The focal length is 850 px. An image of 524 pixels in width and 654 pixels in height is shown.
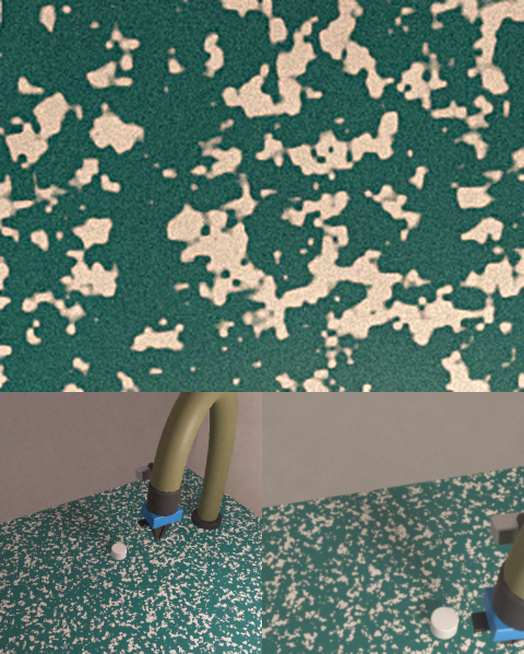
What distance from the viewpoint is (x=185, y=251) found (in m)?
0.230

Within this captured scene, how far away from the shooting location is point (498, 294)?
23.8 centimetres

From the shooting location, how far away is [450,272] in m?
0.236

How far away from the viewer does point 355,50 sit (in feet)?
0.740

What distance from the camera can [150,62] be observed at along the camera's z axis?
0.729ft

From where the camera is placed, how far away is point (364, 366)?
0.783ft

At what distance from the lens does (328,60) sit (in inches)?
8.88

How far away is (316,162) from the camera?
0.229 metres

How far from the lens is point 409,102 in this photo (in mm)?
229
